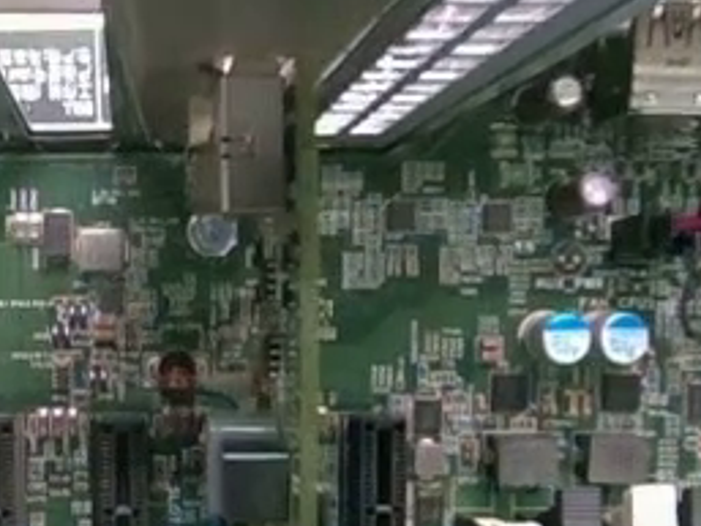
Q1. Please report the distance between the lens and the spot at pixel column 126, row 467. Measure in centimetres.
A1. 16.7 centimetres

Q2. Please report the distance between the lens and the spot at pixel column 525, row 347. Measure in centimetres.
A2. 18.5 centimetres

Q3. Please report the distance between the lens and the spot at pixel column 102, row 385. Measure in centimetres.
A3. 17.1 centimetres

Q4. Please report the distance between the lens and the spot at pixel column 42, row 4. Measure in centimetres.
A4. 17.5 centimetres

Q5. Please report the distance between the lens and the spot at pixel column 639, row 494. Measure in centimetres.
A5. 17.0 centimetres

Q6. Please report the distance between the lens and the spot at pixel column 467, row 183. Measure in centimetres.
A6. 18.5 centimetres

